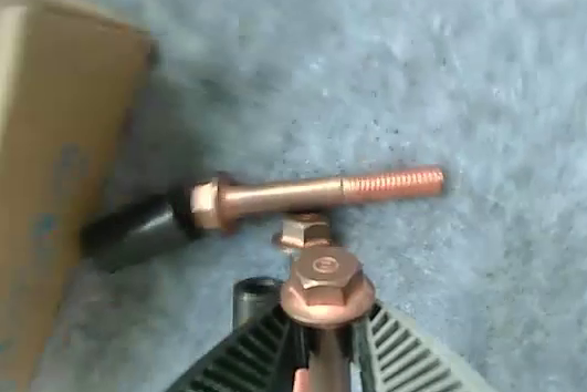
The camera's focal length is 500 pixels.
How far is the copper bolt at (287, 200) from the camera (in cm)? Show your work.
Actual size ≈ 8.0 cm
Edges: (191, 204), (439, 194)
Size in the image = sqrt((439 - 191)^2 + (204 - 194)^2) = 248 px
Distance = focal length * actual size / size in the image = 500 * 8.0 / 248 = 16.1 cm
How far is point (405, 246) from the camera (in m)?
0.168
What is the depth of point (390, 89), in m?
0.157
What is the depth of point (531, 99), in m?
0.151
